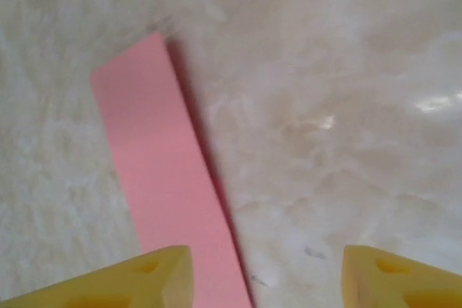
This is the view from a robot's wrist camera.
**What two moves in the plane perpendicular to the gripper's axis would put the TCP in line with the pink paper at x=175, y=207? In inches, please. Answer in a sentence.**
To line the gripper up with the pink paper at x=175, y=207 in its own frame, it should move 2.6 inches to the left and 5.1 inches down.

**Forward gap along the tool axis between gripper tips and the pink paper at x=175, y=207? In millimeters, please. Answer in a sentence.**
Along the tool axis, the pink paper at x=175, y=207 sits beyond the tool tip by 177 millimeters.

